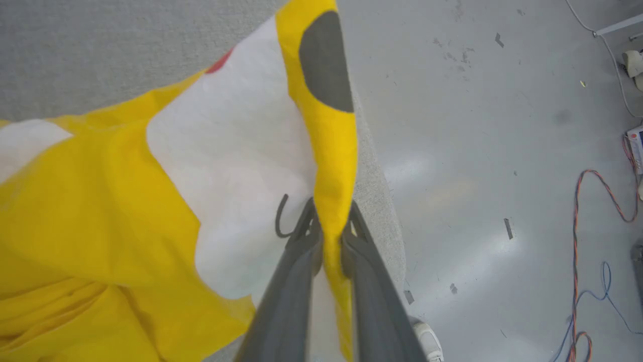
The surface at 395,138 and the surface at 201,22 sit about 24.7 cm from each other.
Ranking the surface at 389,20 and the surface at 460,163 by depth, the farther comes out as the surface at 389,20.
Between the surface at 395,138 and the surface at 201,22, the greater distance from the camera belongs to the surface at 395,138.
Of the surface at 183,326 and the surface at 412,119, the camera is closer to the surface at 183,326.
From the look of it, the surface at 386,121 is 33.6 cm from the camera.
Straight-line distance, the surface at 386,121 to the surface at 460,163: 14.8 cm.
